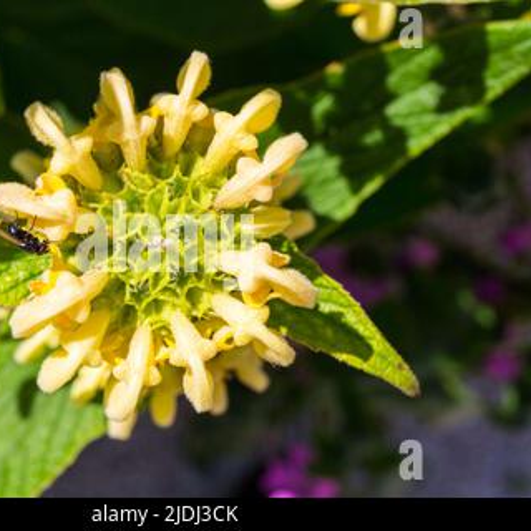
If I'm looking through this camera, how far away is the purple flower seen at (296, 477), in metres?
Approximately 0.482 metres.

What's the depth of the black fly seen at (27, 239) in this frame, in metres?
Approximately 0.309 metres.

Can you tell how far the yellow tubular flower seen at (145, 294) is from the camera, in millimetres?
Approximately 310 millimetres.

